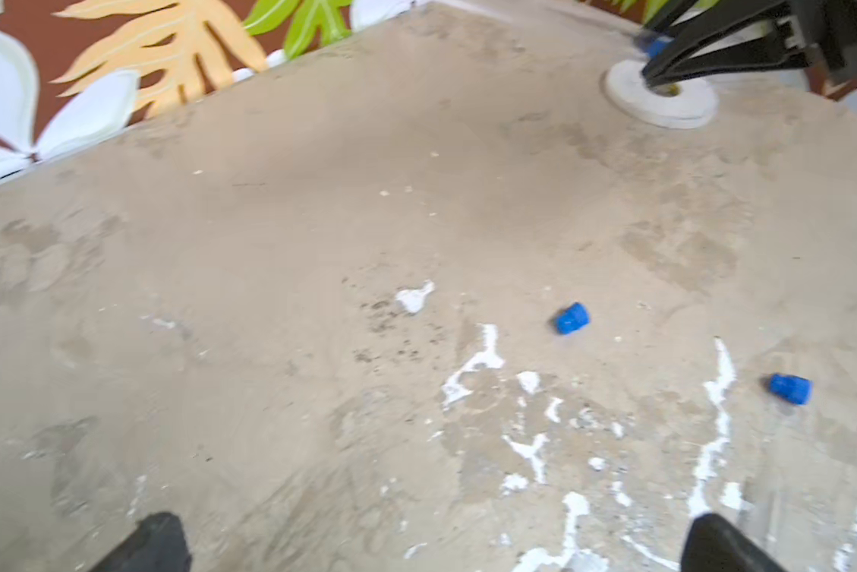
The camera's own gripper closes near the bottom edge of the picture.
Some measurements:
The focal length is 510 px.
In the pointing direction, the distance still to close between the jaws and the blue stopper near 790,386 is 19.5 cm.
To be in line with the blue stopper near 790,386, the fingertips should slide 22.8 cm to the right.
